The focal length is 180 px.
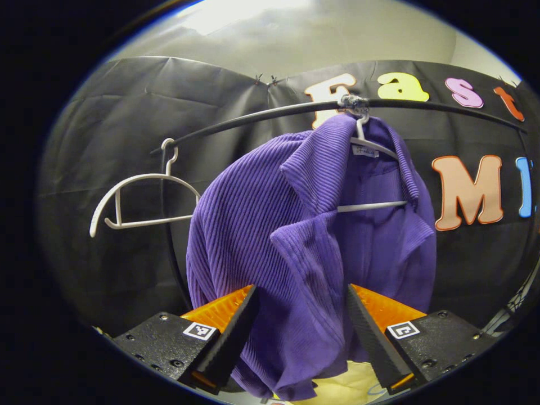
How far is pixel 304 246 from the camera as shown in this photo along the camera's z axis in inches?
3.70

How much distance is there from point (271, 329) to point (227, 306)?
71mm

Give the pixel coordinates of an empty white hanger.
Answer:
(133, 196)

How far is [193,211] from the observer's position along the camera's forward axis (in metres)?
0.57

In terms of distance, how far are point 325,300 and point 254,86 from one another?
1.12 m

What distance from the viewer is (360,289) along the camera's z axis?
114mm

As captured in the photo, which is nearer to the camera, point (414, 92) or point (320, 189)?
point (320, 189)

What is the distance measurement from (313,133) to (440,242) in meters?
0.62

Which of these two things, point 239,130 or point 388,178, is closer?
point 388,178

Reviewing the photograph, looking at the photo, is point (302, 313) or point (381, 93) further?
point (381, 93)

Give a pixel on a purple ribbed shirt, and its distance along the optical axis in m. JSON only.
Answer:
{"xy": [302, 225], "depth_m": 0.106}

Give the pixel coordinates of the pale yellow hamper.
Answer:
(348, 388)

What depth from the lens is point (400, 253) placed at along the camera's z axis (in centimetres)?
17.6

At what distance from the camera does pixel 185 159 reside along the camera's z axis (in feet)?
1.84

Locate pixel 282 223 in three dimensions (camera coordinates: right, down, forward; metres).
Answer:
(0.009, 0.019, 0.142)

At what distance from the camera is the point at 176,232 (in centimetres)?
52.1

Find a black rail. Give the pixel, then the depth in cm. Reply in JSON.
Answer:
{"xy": [258, 115], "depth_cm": 24.9}

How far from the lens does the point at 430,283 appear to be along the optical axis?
212 millimetres

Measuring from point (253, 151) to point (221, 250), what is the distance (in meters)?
0.09

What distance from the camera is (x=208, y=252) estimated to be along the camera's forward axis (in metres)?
0.12

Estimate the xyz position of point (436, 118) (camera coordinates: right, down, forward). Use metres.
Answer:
(0.582, -0.363, 0.369)
